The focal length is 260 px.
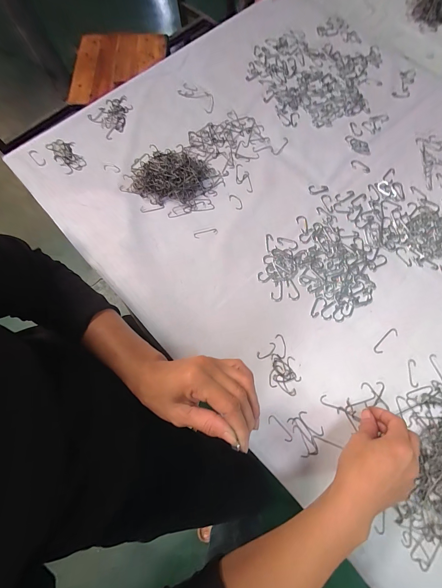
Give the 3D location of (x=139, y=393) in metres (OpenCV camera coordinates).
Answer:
(-0.079, 0.099, 0.249)

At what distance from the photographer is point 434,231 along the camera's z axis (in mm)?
422

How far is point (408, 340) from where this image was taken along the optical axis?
366mm

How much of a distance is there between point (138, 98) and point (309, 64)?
0.365 m

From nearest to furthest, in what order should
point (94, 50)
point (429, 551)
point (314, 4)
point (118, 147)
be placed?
1. point (429, 551)
2. point (118, 147)
3. point (314, 4)
4. point (94, 50)

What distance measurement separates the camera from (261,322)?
388 mm

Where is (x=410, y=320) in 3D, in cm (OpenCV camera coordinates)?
(29.1, 4.2, 37.5)

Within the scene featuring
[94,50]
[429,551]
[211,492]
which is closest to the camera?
[429,551]

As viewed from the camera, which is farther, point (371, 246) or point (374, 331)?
point (371, 246)

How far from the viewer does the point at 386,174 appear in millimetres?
468

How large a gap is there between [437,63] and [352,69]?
0.608ft

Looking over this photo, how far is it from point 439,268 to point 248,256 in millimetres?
311

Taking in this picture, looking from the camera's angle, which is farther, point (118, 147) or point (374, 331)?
point (118, 147)

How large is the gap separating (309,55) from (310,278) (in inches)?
20.39

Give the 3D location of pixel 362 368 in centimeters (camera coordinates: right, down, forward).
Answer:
(20.8, 11.1, 35.9)

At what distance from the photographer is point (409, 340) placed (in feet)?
1.200

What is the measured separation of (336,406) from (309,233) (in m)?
0.278

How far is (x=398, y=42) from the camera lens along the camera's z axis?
1.893 feet

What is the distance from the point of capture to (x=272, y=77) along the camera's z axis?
562 mm

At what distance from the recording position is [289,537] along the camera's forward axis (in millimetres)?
217

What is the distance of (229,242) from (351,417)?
323mm

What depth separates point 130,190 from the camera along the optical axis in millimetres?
477
